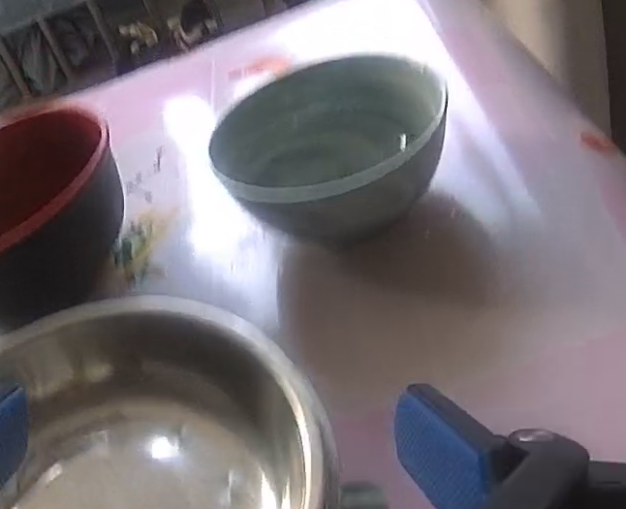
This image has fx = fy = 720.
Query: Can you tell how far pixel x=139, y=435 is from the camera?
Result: 323 millimeters.
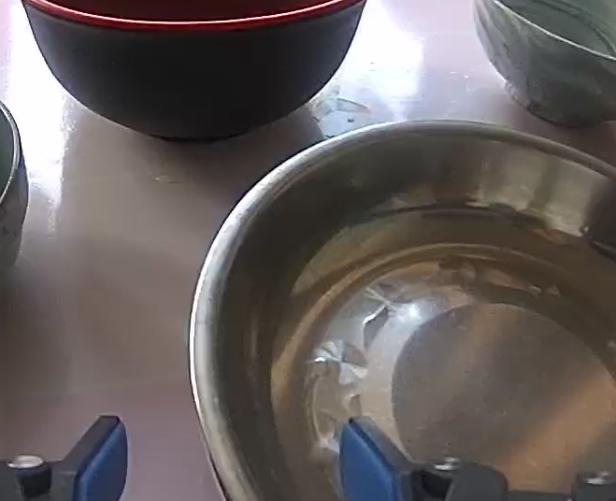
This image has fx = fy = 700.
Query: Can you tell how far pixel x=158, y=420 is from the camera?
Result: 210 millimeters.
